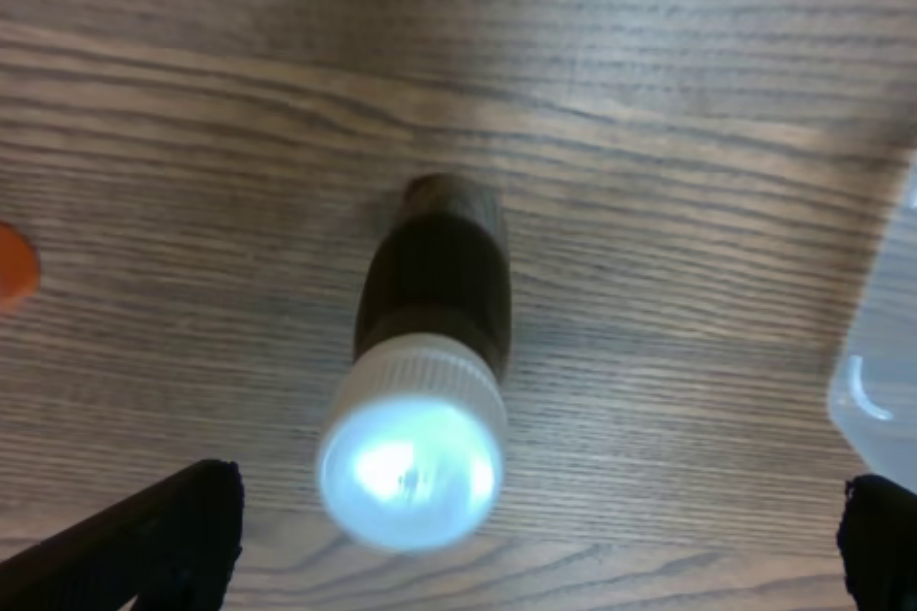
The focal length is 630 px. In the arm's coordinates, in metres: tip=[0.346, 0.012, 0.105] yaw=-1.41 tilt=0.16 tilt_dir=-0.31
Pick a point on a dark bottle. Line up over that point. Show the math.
Dark bottle: at (410, 458)
Going straight down, the gripper lands at: (512, 271)
Gap right in the image ≈ -0.018 m
Gap up in the image ≈ 0.006 m (measured in the arm's xy plane; from this camera angle, the point appears below the landing spot)
Image right, in the arm's axes = (cos(yaw), sin(yaw)) = (cos(-1.41), sin(-1.41)) = (0.160, -0.987)
Image up, in the arm's axes = (-sin(yaw), cos(yaw)) = (0.987, 0.160)
Move = gap right * image right + gap up * image up = -0.018 * (0.160, -0.987) + 0.006 * (0.987, 0.160) = (0.003, 0.019) m
Target = tip + move = (0.346, 0.012) + (0.003, 0.019) = (0.349, 0.031) m
Length of the move = sqrt(0.003^2 + 0.019^2) = 0.019 m
Lined up to begin with (within 0.02 m)? 0.019 < 0.02, so yes
